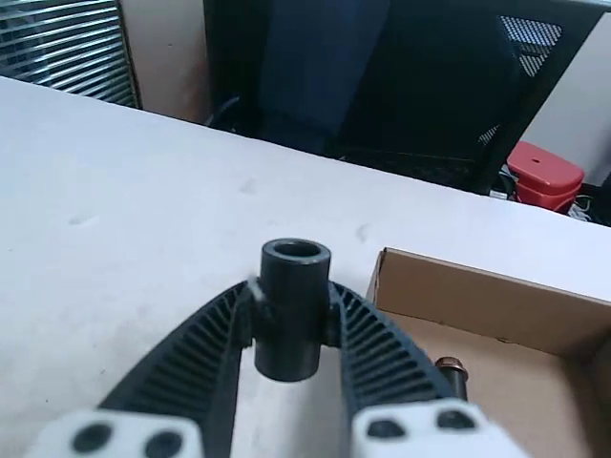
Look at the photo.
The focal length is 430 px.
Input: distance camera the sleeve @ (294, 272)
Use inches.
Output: 4.7
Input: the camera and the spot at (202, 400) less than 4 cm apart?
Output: No
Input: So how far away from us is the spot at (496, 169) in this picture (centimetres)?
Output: 63.9
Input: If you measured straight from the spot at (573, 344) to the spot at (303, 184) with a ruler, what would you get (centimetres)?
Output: 24.6
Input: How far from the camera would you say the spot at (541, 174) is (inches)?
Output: 44.9
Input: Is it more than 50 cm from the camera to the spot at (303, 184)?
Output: No
